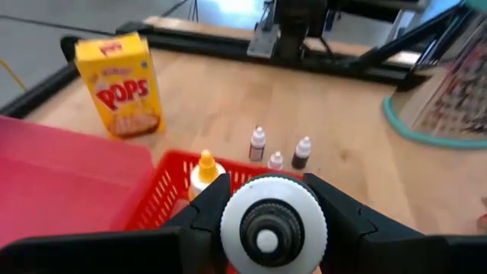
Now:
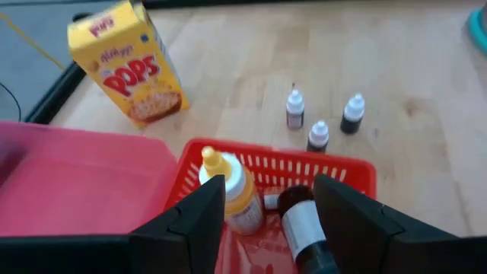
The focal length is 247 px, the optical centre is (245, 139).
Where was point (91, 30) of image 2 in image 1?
[101, 48]
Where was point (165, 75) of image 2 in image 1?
[152, 99]
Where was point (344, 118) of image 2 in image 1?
[295, 154]
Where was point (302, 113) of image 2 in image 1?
[263, 146]
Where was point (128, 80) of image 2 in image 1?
[119, 96]
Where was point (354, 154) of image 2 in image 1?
hidden
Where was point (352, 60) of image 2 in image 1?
[304, 115]
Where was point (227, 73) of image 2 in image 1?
[202, 109]
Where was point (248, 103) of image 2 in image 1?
[218, 135]
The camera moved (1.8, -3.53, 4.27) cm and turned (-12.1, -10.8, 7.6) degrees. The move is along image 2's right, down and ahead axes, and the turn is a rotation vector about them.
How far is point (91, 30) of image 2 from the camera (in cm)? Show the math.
Same point in image 1: (101, 48)
Lens distortion: small
Corrected for the turn = (101, 48) rotated by (12.1, 10.8, -7.6) degrees = (134, 13)
Parallax in x = 134 − 91 = 43 px
Pixels from centre = 134 − 245 = -111 px
Depth = (focal length × move right − pixels from centre × move ahead) ÷ parallax = (247 × 1.8 − (-111) × 4.27) ÷ 43 = (444.6 − (-473.97)) ÷ 43 = 918.57 ÷ 43 = 21.4 cm
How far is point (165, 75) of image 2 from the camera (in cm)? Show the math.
Same point in image 1: (152, 99)
Lens distortion: small
Corrected for the turn = (152, 99) rotated by (12.1, 10.8, -7.6) degrees = (191, 56)
Parallax in x = 191 − 165 = 26 px
Pixels from centre = 191 − 245 = -54 px
Depth = (focal length × move right − pixels from centre × move ahead) ÷ parallax = (247 × 1.8 − (-54) × 4.27) ÷ 26 = (444.6 − (-230.58)) ÷ 26 = 675.18 ÷ 26 = 26.0 cm
